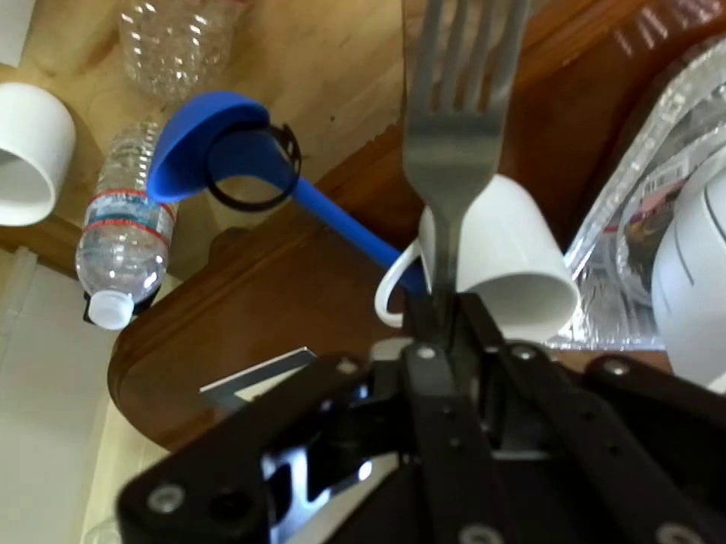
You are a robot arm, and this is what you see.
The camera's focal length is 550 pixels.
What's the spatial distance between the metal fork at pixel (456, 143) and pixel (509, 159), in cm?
21.8 centimeters.
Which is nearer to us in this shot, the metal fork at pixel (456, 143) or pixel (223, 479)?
Pixel (223, 479).
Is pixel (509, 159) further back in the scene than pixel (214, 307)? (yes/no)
No.
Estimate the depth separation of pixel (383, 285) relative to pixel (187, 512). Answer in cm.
30.2 centimeters.
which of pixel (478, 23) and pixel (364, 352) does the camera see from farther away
Pixel (364, 352).
